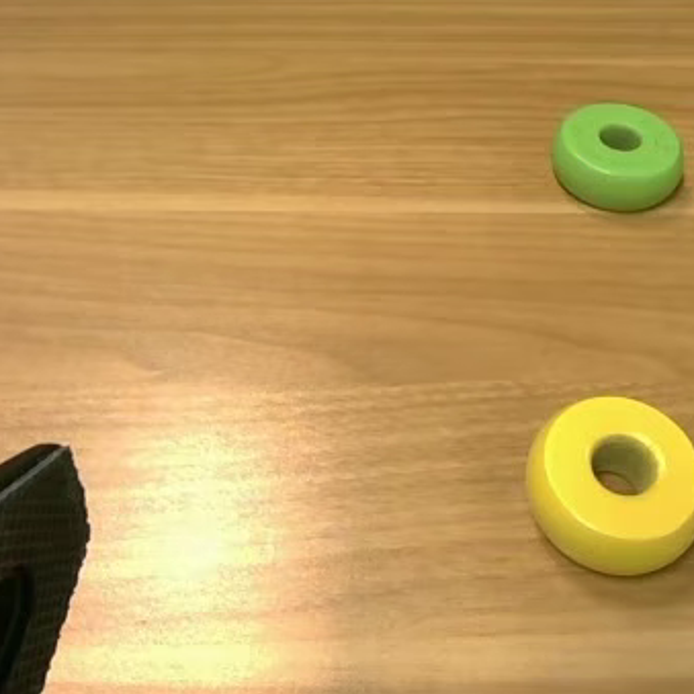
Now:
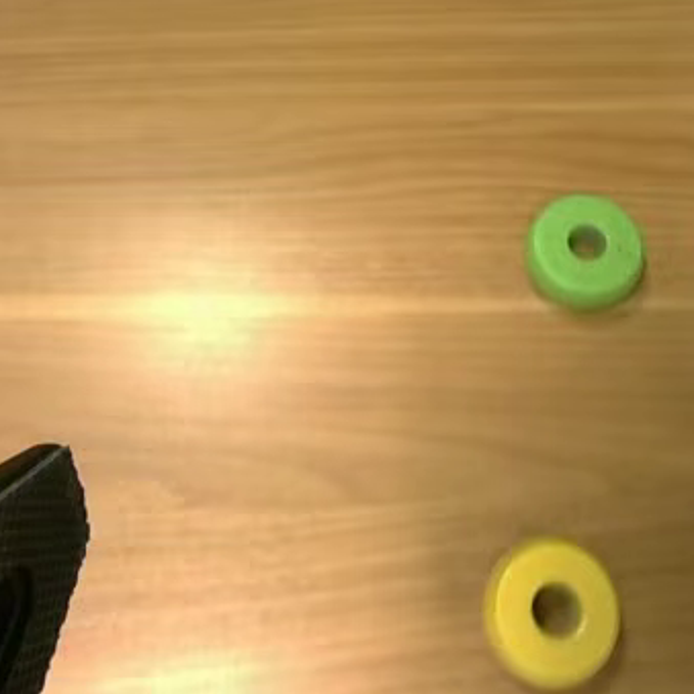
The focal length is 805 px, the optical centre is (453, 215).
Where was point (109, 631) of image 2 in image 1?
hidden
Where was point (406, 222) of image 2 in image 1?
[422, 141]
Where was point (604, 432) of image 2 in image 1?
[659, 320]
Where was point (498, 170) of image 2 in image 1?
[518, 105]
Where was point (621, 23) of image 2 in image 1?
[632, 8]
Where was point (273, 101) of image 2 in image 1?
[285, 52]
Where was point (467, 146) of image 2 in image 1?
[485, 87]
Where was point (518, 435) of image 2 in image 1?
[558, 320]
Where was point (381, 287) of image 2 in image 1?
[395, 191]
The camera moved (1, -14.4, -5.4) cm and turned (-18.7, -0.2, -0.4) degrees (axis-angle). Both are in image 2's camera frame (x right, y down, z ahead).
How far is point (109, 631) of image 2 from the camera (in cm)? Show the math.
Match in image 1: hidden, so can't triangulate
Depth by eye ≈ 28.6 cm
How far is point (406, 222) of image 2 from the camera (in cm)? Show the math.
Match in image 1: (422, 141)
Lens distortion: small
Corrected for the turn = (422, 141) rotated by (18.7, 0.2, 0.4) degrees = (424, -143)
Shift in y = -143 − 222 = -365 px
Pixels from centre = -143 − 215 = -358 px
Depth = (focal length × move down − pixels from centre × move ahead) ÷ shift = (805 × (-14.4) − (-358) × (-5.4)) ÷ (-365) = (-11592 − 1933.2) ÷ (-365) = -13525.2 ÷ (-365) = 37.1 cm
